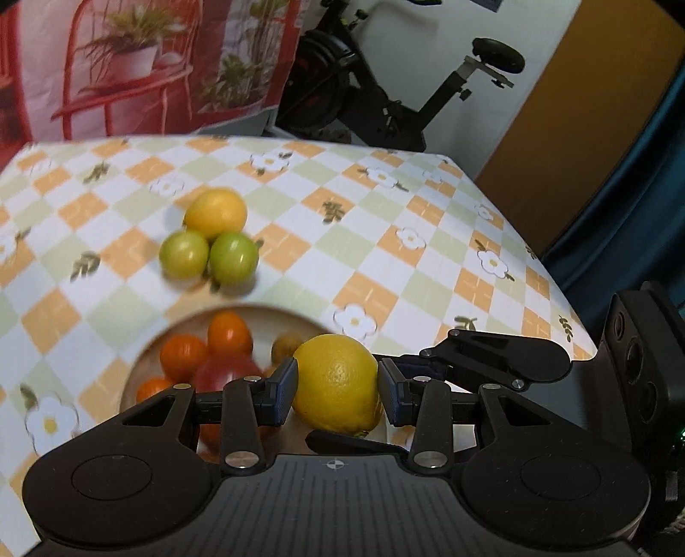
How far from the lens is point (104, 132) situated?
0.617 meters

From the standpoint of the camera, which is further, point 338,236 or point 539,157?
point 539,157

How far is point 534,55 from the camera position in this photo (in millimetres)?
869

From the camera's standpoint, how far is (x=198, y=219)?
27.5 centimetres

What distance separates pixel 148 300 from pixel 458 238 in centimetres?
40.9

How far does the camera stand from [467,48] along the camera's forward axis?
3.275 ft

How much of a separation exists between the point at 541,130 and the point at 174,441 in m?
0.963

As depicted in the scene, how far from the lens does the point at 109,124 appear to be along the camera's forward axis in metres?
0.613

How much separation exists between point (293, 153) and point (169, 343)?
0.368m

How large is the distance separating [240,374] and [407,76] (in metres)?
1.507

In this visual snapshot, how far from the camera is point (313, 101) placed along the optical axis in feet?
4.062

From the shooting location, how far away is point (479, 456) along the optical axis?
58 millimetres

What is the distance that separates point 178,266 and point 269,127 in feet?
4.199

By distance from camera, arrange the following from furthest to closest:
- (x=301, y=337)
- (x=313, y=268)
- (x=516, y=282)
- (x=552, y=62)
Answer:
(x=552, y=62) > (x=516, y=282) > (x=313, y=268) > (x=301, y=337)

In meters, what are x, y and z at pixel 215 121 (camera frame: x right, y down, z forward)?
(-0.433, -0.608, 0.984)

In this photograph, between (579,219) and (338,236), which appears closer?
(338,236)

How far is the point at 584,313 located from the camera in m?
0.617

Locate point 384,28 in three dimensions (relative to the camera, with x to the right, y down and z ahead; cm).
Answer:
(22.6, -121.4, 110.7)

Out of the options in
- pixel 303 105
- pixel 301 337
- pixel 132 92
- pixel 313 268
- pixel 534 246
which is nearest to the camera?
pixel 301 337

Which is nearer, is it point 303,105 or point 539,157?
point 539,157

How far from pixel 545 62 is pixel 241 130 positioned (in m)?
1.328

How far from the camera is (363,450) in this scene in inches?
5.59

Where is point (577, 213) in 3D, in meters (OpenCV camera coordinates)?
(0.706, -0.222, 0.719)
